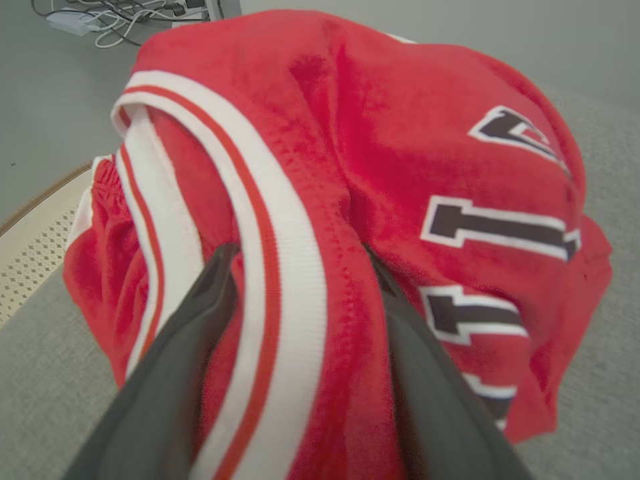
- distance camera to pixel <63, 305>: 15.8 centimeters.
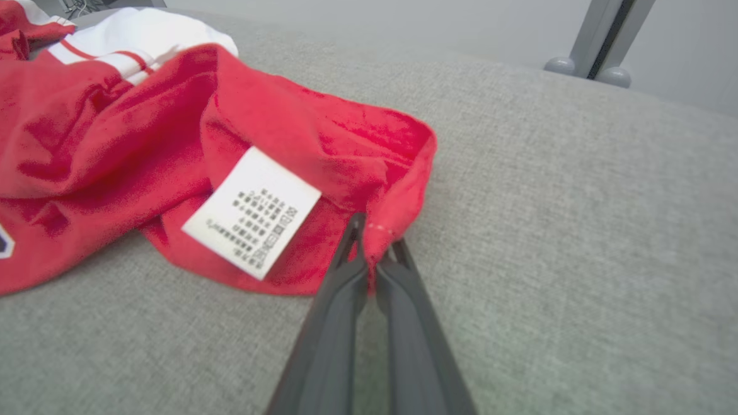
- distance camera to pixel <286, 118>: 9.5 centimeters.
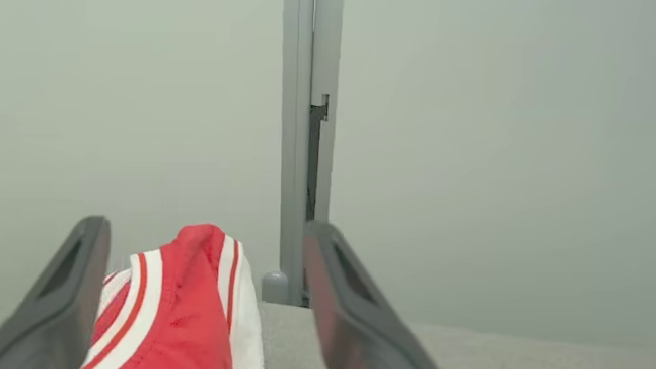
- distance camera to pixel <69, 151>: 67.9 centimeters.
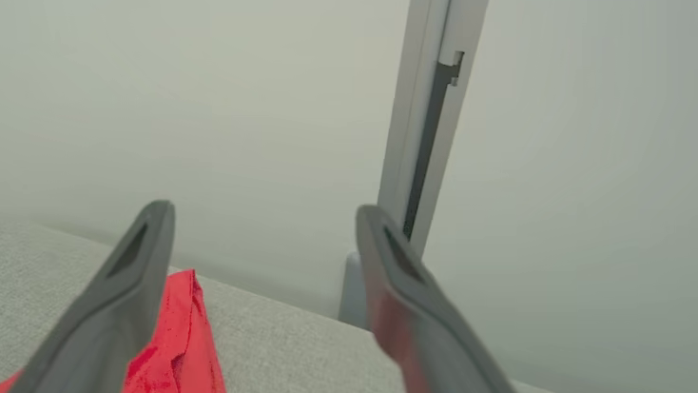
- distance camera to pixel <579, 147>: 47.2 centimeters.
